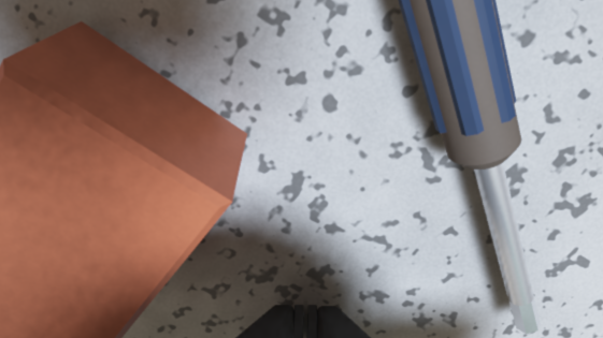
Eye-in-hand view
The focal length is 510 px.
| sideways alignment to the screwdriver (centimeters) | right 3 |
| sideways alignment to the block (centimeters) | left 3 |
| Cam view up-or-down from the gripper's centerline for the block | up |
